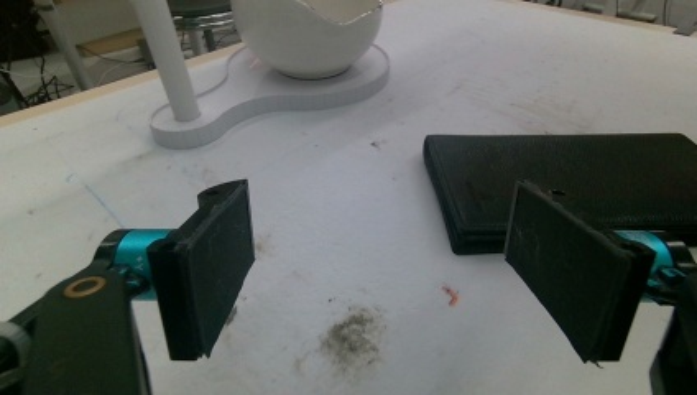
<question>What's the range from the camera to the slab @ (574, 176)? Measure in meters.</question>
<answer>The slab @ (574, 176) sits about 0.222 m away.</answer>
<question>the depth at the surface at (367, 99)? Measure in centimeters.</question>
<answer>About 33.9 cm.</answer>
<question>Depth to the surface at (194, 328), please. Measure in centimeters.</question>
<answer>7.0 cm, roughly.</answer>
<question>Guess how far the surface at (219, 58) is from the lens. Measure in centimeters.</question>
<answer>The surface at (219, 58) sits about 40.5 cm away.</answer>
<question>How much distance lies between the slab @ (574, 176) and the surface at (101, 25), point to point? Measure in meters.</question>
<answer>Approximately 1.831 m.</answer>
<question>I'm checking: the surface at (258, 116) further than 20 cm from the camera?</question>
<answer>Yep.</answer>
